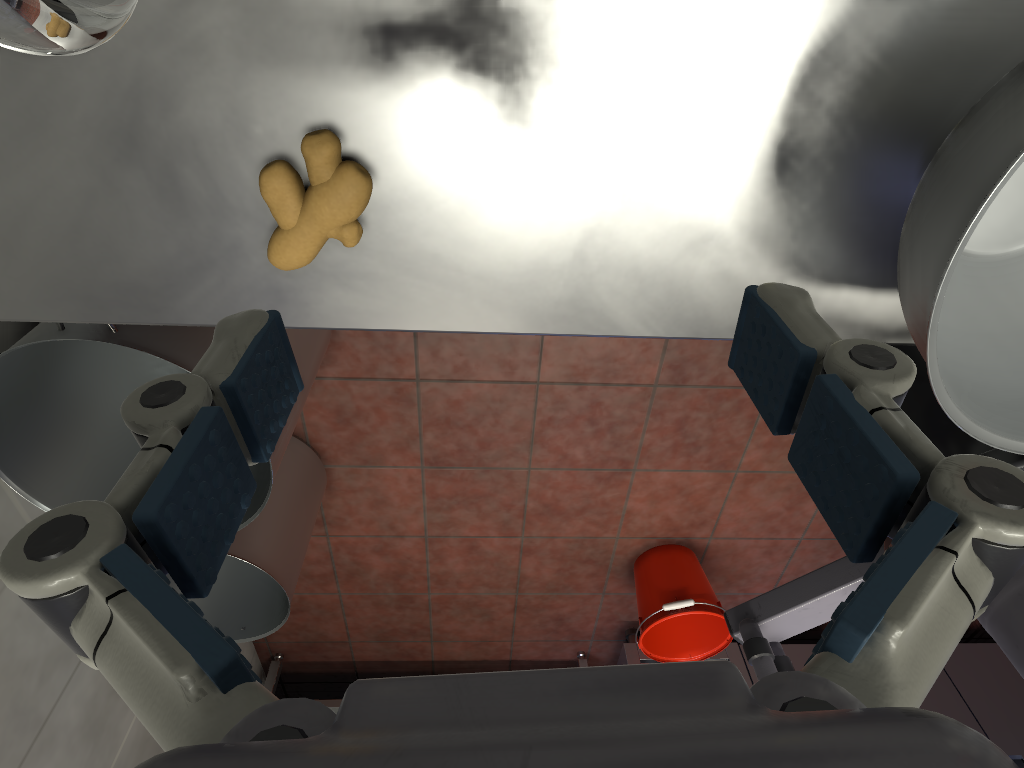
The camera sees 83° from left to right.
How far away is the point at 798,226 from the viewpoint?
0.384 m

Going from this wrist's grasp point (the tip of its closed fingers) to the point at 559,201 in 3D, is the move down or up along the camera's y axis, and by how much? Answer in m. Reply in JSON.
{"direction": "up", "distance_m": 0.105}

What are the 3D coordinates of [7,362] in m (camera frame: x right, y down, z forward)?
(-0.777, -0.033, 0.890)

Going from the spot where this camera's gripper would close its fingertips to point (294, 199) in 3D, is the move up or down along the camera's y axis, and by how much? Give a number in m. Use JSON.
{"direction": "up", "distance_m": 0.097}

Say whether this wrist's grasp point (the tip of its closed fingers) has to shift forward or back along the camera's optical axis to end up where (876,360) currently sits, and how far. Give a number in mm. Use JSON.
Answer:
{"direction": "back", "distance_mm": 34}

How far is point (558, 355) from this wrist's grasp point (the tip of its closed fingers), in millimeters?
1270

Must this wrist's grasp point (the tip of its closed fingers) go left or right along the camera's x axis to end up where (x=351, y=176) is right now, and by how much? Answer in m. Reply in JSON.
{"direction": "left", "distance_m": 0.092}

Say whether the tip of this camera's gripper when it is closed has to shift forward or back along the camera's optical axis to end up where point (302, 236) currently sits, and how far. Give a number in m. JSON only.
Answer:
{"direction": "forward", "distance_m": 0.212}

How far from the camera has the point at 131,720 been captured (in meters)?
1.363

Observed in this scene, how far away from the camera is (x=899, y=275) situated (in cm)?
33.3

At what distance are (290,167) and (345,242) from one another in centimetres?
5.1

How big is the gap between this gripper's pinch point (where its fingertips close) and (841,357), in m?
0.069

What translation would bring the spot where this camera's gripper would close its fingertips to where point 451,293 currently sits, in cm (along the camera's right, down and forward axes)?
(-4.3, -5.2, 26.5)

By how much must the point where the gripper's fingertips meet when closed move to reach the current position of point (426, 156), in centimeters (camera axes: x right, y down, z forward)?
(-5.2, -12.6, 21.0)

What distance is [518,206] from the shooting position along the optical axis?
36.9cm

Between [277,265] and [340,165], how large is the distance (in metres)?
0.080

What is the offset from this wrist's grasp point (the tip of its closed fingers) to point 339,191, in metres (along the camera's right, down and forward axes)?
(-0.100, -0.099, 0.193)

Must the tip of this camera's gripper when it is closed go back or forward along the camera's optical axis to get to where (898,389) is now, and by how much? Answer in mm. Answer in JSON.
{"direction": "back", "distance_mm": 37}

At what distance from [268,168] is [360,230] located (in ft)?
0.198

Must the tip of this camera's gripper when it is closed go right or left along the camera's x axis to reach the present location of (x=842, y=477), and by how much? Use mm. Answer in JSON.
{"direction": "right", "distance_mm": 56}
